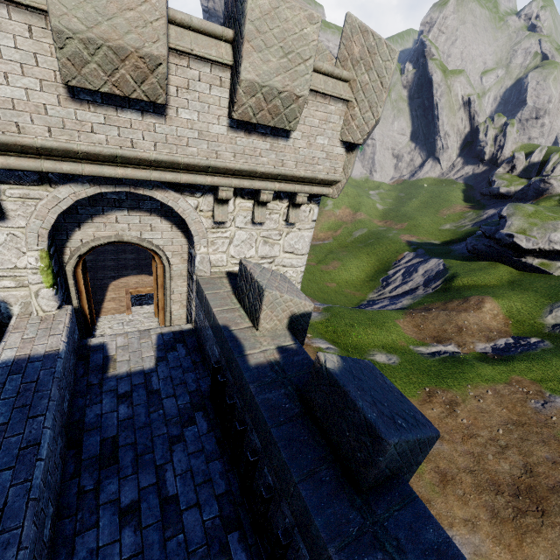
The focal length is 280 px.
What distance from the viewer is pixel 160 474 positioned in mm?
4566

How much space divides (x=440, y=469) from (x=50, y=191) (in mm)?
21221

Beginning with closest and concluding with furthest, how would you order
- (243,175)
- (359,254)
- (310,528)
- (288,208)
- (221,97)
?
(310,528)
(221,97)
(243,175)
(288,208)
(359,254)

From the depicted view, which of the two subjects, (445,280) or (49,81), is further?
(445,280)

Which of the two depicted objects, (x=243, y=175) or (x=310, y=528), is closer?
(x=310, y=528)

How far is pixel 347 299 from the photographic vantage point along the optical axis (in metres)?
41.4

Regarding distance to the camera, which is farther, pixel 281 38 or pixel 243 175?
pixel 243 175

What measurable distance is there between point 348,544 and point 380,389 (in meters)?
1.65

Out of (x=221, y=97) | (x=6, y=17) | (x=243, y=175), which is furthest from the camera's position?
(x=243, y=175)

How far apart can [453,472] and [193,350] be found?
57.2ft

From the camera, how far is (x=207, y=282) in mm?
6832

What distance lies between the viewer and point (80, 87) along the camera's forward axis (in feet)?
13.3

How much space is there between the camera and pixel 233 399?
4781 mm

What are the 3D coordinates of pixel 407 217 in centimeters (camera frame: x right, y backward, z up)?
(2913, -6406, 1431)

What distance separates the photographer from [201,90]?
16.2 feet

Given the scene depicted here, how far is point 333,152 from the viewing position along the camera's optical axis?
22.0 feet

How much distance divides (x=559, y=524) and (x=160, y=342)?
66.0 feet

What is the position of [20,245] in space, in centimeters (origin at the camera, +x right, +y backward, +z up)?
(-484, -523, 65)

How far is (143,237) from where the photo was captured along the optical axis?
684cm

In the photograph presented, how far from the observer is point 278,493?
12.1 feet

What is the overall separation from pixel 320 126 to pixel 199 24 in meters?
2.89

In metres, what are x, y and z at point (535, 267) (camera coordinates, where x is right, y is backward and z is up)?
(30.82, -33.72, 1.53)

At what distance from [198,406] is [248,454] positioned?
212 centimetres
